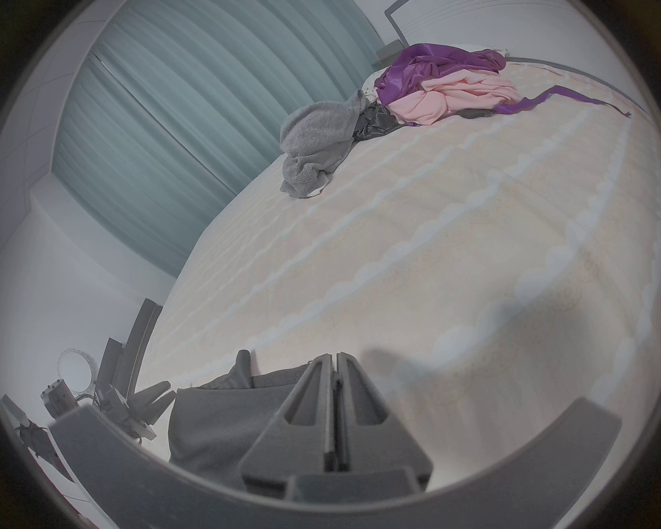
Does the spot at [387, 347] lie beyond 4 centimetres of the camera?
yes
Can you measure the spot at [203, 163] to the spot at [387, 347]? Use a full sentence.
The Euclidean distance from the spot at [203, 163] to the spot at [387, 347] measures 177.0 centimetres.
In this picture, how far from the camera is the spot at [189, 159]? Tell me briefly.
The depth of the spot at [189, 159] is 111.1 centimetres.
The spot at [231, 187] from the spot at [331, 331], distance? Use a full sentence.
The vector from the spot at [231, 187] to the spot at [331, 331] has a length of 168.3 centimetres.
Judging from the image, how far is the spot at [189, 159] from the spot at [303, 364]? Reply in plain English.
Straight-line distance, the spot at [189, 159] to the spot at [303, 364]: 179.1 centimetres.
